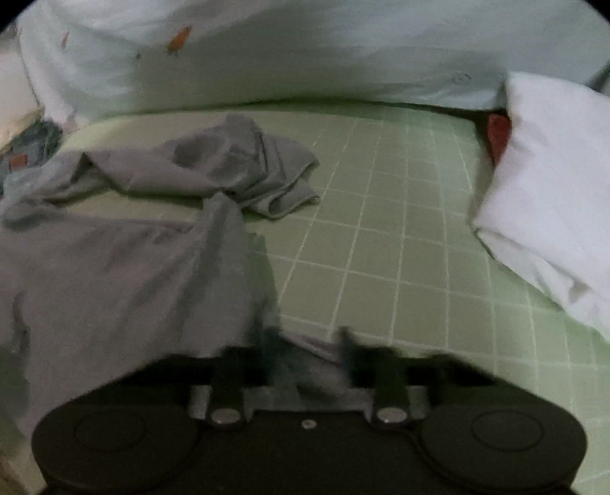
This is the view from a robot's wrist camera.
Compute the depth of the spot at <369, 178> in camera coordinates. Answer in inches. Round it. Return JSON. -> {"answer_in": 11}
what depth is the spot at <165, 80> at
Answer in inches. Round it. Return JSON. -> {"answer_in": 16}
Say whether the spot at <443, 226> sits closer to the lens than the spot at <343, 182> does. Return JSON. -> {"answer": true}
If you measured straight from the spot at <330, 204> to the spot at <443, 226> with a ruler, what would you get? Answer in inches. Round it. Return JSON. -> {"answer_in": 4}
Can you tell how far the spot at <330, 204> is from the camera? Answer in inches. Round it. Return JSON. -> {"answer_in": 10}
How far is the spot at <276, 194> from where the picture was taken? Answer in inches. Round it. Return JSON. -> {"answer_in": 10}
distance camera the spot at <453, 291>
Answer in inches. Round it. Return JSON. -> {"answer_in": 8}
Judging from the image, how far is the spot at <343, 182> from the spot at <276, 194>? Answer in inches. Round it. Return JSON. -> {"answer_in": 3}
